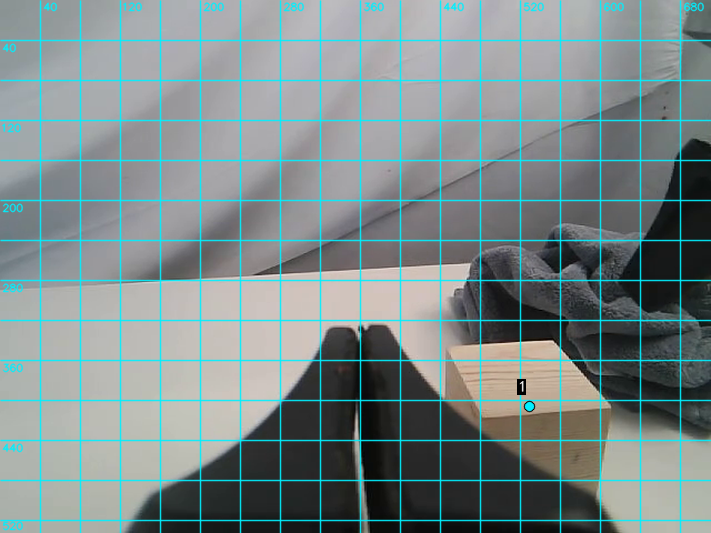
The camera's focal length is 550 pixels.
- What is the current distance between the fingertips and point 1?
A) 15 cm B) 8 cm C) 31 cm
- A)
